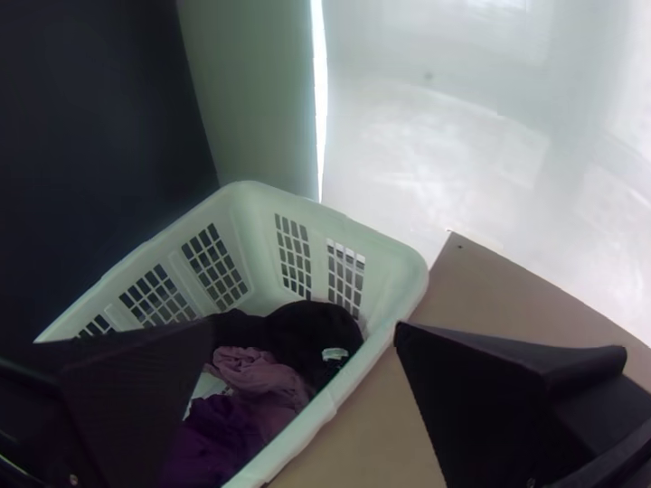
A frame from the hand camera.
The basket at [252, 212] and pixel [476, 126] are 46.2 cm apart.
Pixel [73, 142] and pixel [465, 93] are 100.0 cm apart.
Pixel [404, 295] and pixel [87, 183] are 94.7 cm apart.
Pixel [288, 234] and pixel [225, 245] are 13.7 cm apart.
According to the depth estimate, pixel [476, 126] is 51.0 cm from the camera.
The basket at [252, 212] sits 58.5 cm from the camera.
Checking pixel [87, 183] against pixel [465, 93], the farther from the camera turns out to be pixel [87, 183].
